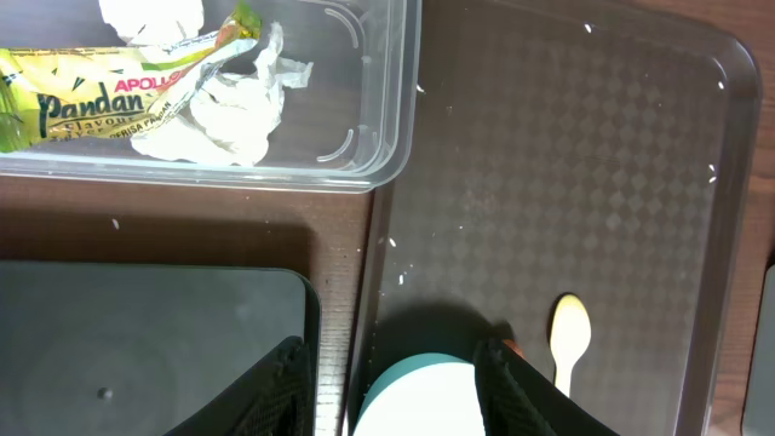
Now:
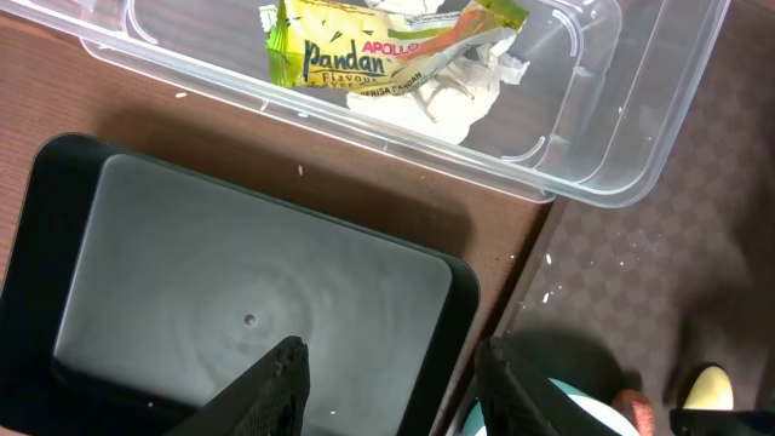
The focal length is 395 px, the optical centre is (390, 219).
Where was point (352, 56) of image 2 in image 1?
[103, 99]
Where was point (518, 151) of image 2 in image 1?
[332, 149]
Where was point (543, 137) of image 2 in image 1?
[351, 129]
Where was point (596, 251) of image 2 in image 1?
[434, 222]
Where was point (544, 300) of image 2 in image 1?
[400, 282]
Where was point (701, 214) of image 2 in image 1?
[517, 164]
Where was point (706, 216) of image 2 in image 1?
[521, 164]
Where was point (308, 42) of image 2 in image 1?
[42, 96]
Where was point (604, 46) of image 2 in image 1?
[383, 32]
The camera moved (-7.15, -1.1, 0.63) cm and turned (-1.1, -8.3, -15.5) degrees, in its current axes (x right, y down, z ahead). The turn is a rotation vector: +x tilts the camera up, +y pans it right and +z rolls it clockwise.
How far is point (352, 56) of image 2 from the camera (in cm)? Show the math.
Same point in image 1: (103, 99)
Lens distortion: small
With the camera's turn undone = (103, 99) rotated by (1.1, 8.3, 15.5) degrees = (219, 41)
Shift in x = 219 - 352 = -133 px
Pixels from centre = 219 - 390 = -171 px
Depth = (focal length * move right - pixels from centre * move ahead) / shift = (395 * (-7.15) - (-171) * 0.63) / (-133) = (-2824.25 - (-107.73)) / (-133) = -2716.52 / (-133) = 20.4 cm
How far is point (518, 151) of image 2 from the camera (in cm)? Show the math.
Same point in image 1: (332, 149)
Lens distortion: small
With the camera's turn undone = (332, 149) rotated by (1.1, 8.3, 15.5) degrees = (411, 137)
Shift in x = 411 - 518 = -107 px
Pixels from centre = 411 - 390 = 21 px
Depth = (focal length * move right - pixels from centre * move ahead) / shift = (395 * (-7.15) - 21 * 0.63) / (-107) = (-2824.25 - 13.23) / (-107) = -2837.48 / (-107) = 26.5 cm
